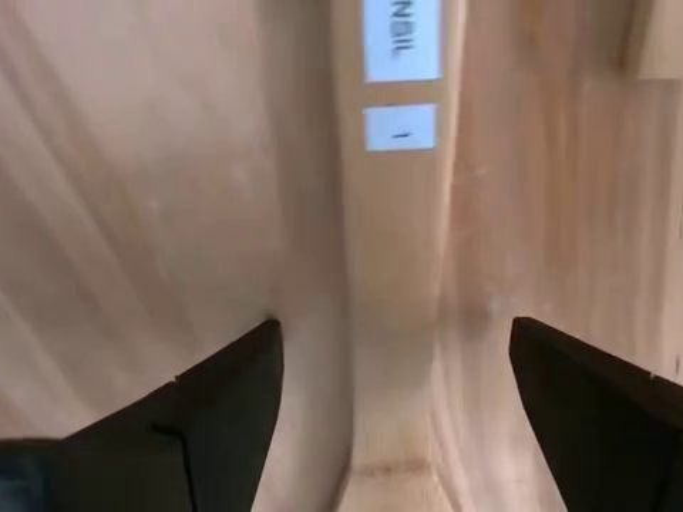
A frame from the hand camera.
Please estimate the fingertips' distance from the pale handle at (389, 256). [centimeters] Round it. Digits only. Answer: 2
